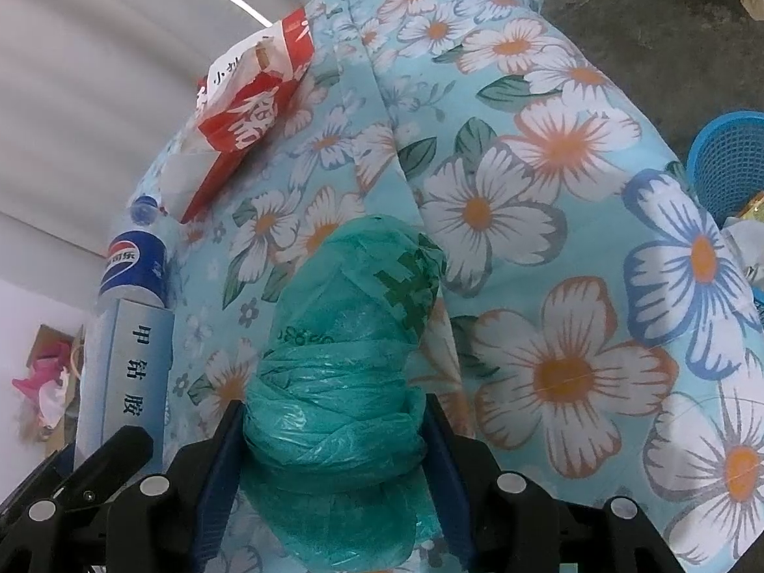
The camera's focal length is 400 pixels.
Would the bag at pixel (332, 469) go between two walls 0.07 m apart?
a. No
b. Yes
b
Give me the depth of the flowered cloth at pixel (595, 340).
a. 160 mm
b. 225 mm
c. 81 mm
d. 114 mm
d
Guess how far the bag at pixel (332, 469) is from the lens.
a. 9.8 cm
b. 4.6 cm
a
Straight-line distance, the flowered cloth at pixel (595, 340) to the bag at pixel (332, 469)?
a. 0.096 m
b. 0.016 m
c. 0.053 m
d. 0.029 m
a
